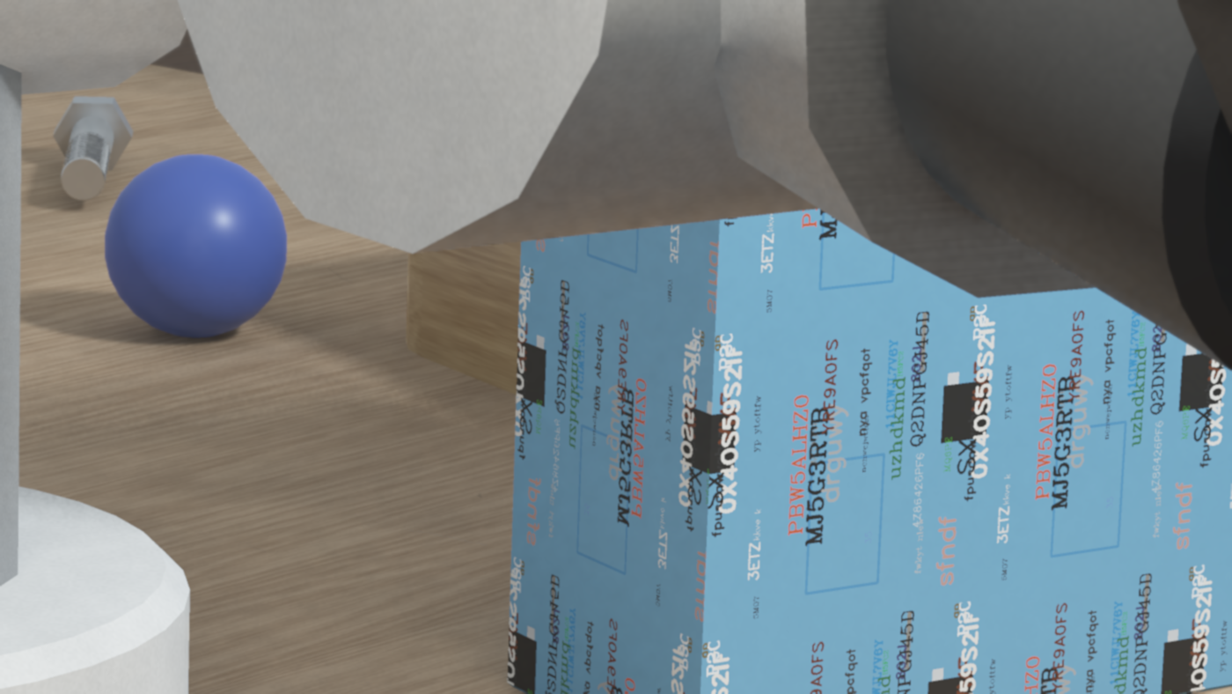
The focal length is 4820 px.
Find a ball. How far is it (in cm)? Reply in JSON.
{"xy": [195, 246], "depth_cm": 110.7}
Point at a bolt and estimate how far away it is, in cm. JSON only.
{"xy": [91, 143], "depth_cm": 128.1}
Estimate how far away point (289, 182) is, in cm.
57.6
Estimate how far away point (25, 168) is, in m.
1.322
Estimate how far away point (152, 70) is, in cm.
147.9
